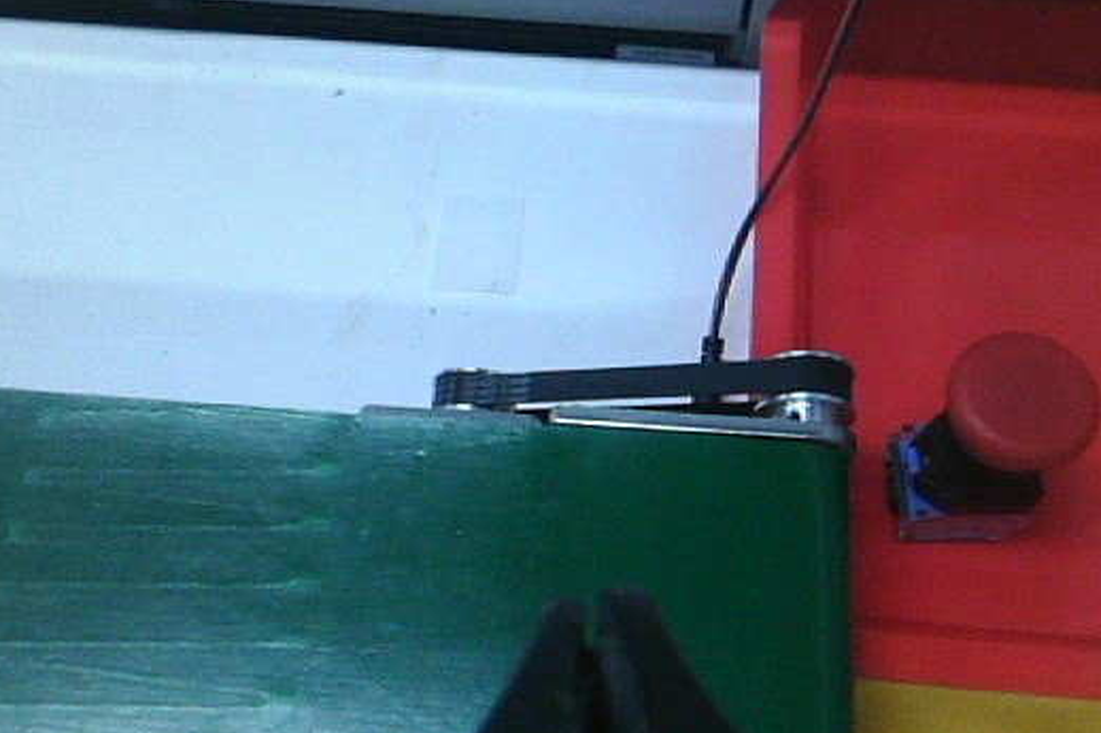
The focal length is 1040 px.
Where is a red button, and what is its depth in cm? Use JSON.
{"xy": [1025, 406], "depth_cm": 26.2}
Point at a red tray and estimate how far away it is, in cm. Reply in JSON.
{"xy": [1044, 162], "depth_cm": 38.8}
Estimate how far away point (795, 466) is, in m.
0.264
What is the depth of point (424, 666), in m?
0.245
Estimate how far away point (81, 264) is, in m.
0.373
